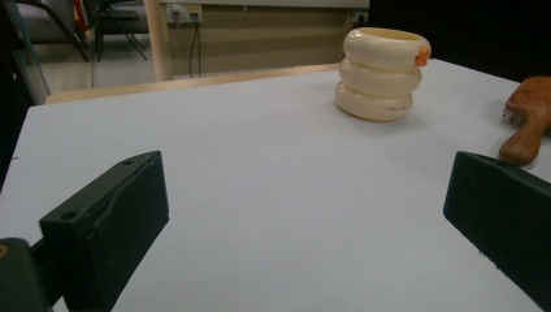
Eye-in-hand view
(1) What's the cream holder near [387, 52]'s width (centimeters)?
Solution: Somewhere near 9.7cm.
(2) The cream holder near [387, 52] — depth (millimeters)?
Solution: About 316mm from the camera.
